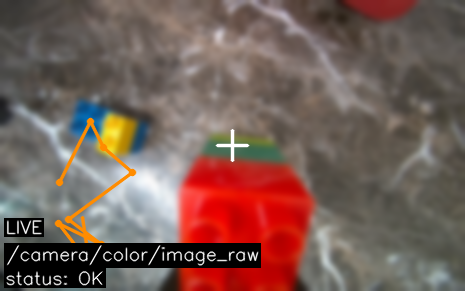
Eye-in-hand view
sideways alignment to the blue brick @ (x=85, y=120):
left by 14.5 cm
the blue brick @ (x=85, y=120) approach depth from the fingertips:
8.9 cm
